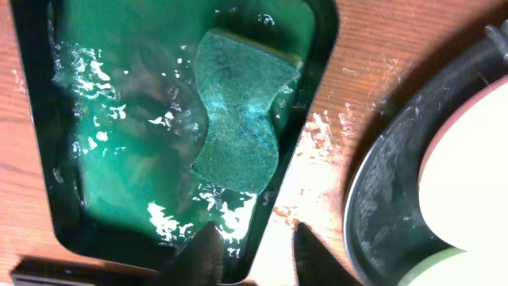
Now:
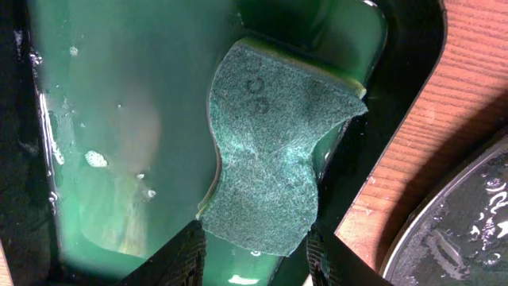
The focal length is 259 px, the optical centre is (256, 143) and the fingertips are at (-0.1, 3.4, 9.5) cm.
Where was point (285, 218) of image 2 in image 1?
[254, 162]
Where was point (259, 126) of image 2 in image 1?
[226, 88]
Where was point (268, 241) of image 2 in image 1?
[243, 181]
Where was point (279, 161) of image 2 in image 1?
[243, 116]
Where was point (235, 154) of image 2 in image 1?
[216, 112]
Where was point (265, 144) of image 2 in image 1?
[231, 101]
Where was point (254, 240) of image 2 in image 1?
[231, 180]
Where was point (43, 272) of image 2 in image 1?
[74, 218]
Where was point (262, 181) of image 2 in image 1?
[232, 130]
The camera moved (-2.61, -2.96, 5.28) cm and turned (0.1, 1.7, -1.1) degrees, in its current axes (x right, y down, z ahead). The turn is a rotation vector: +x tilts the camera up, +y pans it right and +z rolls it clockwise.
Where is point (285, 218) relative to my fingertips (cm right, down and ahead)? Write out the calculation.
In image 1: (254, 162)
Lens distortion: small
Corrected for the turn = (254, 162) rotated by (-0.1, -1.7, 1.1) degrees = (246, 162)
Shift in y = 162 − 218 = -56 px
Pixels from centre = 162 − 143 = 19 px
Depth = (focal length × move down − pixels from centre × move ahead) ÷ shift = (259 × (-2.96) − 19 × 5.28) ÷ (-56) = (-766.64 − 100.32) ÷ (-56) = -866.96 ÷ (-56) = 15.5 cm
Right of the camera = (x − centre x) × depth ÷ focal length = (285 − 256) × 15.5 ÷ 259 = 1.7 cm
Down from the camera = (y − centre y) × depth ÷ focal length = (218 − 143) × 15.5 ÷ 259 = 4.5 cm
From the fingertips = (right, down, depth) − fingertips = (1.7, 4.5, 15.5) − (-0.1, 3.4, 9.5) = (1.8, 1.1, 6.0) cm
Would the fingertips close on that exact spot? no
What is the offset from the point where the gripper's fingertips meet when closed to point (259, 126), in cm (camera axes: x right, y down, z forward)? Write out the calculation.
In image 1: (226, 88)
Lens distortion: small
Corrected for the turn = (226, 88) rotated by (-0.1, -1.7, 1.1) degrees = (219, 88)
Shift in x = 219 − 259 = -40 px
Pixels from centre = 219 − 256 = -37 px
Depth = (focal length × move right − pixels from centre × move ahead) ÷ shift = (259 × (-2.61) − (-37) × 5.28) ÷ (-40) = (-675.99 − (-195.36)) ÷ (-40) = -480.63 ÷ (-40) = 12.0 cm
Right of the camera = (x − centre x) × depth ÷ focal length = (259 − 256) × 12.0 ÷ 259 = 0.1 cm
Down from the camera = (y − centre y) × depth ÷ focal length = (126 − 143) × 12.0 ÷ 259 = -0.8 cm
From the fingertips = (right, down, depth) − fingertips = (0.1, -0.8, 12.0) − (-0.1, 3.4, 9.5) = (0.2, -4.2, 2.5) cm
Would the fingertips close on that exact spot? no
